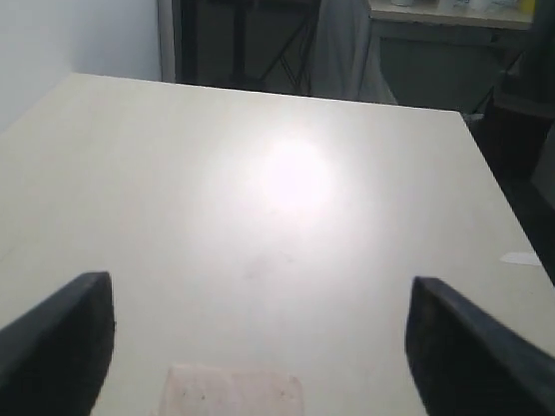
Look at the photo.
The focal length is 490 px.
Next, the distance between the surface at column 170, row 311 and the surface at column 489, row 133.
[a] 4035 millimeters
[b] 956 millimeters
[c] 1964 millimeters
c
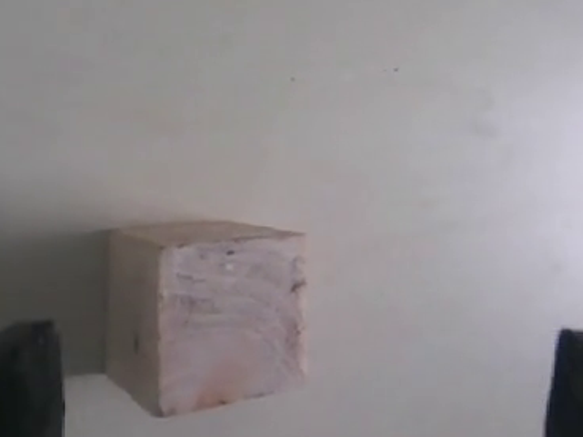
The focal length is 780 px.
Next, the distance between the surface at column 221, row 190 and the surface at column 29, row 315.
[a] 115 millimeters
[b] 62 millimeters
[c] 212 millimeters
b
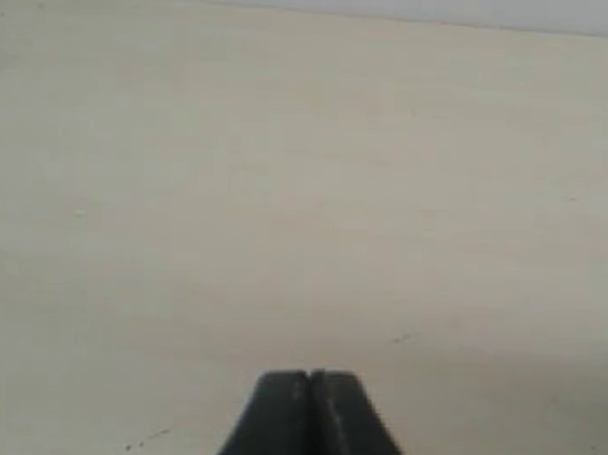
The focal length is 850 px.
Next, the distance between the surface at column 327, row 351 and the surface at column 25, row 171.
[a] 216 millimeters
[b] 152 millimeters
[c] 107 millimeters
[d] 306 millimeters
a
